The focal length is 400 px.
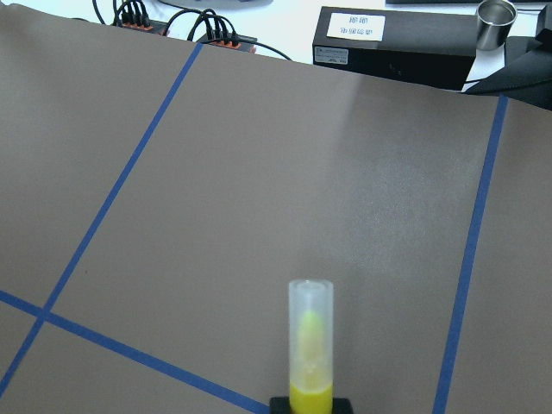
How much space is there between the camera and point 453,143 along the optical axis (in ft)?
1.476

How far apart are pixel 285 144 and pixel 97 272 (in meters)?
0.259

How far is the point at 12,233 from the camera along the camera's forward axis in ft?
1.565

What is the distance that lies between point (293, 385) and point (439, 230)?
0.310 metres

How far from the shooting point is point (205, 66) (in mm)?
546

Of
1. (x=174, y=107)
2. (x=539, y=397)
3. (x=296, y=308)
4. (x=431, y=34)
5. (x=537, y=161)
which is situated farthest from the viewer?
(x=431, y=34)

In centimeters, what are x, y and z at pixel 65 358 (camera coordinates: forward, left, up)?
(40.7, 21.7, -15.7)

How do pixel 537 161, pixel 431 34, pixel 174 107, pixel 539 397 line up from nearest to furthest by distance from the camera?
1. pixel 539 397
2. pixel 537 161
3. pixel 174 107
4. pixel 431 34

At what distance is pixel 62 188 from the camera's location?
49.5cm

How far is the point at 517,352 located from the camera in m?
0.360

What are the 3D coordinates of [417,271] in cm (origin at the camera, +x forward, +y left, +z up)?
(39.9, -14.1, -6.6)

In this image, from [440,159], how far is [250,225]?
0.735 feet

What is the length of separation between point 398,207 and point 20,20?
65.5cm

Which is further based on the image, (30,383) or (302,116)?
(302,116)

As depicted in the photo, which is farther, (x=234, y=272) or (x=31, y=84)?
(x=31, y=84)

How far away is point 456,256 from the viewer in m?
0.400

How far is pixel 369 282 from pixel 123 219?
0.286 metres

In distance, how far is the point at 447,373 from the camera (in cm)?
36.0

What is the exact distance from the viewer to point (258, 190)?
18.06 inches

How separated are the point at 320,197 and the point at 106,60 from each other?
380 mm

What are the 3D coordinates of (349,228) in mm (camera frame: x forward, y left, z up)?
(426, -79, -25)

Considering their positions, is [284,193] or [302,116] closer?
[284,193]

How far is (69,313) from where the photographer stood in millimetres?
427
